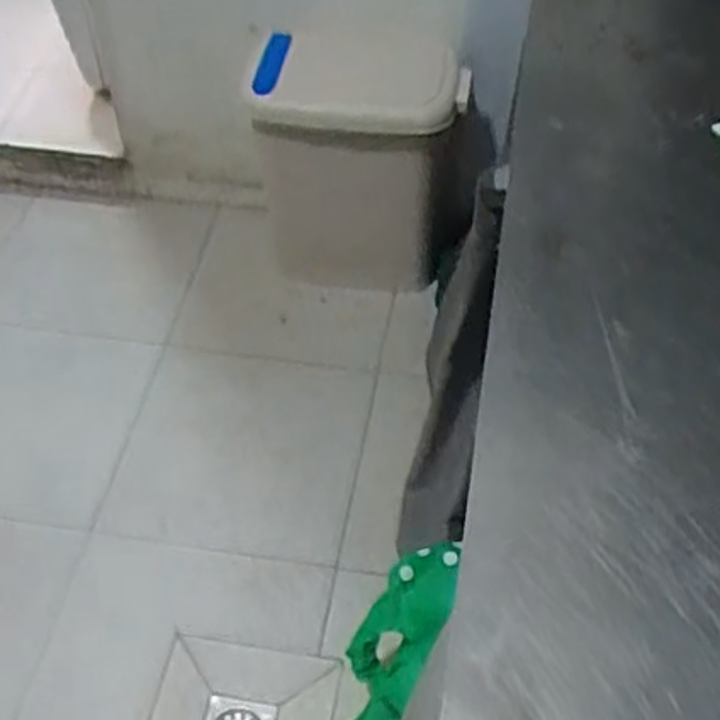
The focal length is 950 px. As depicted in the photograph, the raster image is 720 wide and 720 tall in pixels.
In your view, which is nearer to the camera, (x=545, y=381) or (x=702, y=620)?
(x=702, y=620)

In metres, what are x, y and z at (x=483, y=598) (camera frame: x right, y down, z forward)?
(0.069, 0.133, 0.528)

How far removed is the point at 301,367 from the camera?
1669 mm

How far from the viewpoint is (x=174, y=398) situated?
1797 millimetres

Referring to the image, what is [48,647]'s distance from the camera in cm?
141.2

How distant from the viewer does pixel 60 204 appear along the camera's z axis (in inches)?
76.85

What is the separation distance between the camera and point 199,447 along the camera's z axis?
1.792 metres

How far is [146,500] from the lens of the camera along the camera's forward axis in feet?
6.133

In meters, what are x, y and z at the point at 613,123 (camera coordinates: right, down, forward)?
(0.217, -0.202, 0.811)

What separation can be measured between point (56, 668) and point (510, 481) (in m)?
1.051

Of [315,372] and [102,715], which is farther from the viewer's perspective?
[315,372]

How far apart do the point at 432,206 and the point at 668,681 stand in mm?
1129

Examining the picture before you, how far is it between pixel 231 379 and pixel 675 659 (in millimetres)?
1289

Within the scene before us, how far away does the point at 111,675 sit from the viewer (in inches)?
53.81

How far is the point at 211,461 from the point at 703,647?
1340mm

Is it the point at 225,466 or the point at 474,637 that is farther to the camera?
the point at 225,466

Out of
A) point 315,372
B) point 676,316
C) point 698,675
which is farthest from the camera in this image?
point 315,372

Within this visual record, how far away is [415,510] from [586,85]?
0.615 m

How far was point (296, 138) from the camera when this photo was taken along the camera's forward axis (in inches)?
60.54

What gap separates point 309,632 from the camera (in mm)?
1381

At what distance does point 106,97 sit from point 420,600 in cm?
130.4

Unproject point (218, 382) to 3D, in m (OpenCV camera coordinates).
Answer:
(-0.259, 0.042, 1.747)

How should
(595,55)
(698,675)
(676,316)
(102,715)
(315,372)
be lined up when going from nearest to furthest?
(698,675)
(676,316)
(595,55)
(102,715)
(315,372)
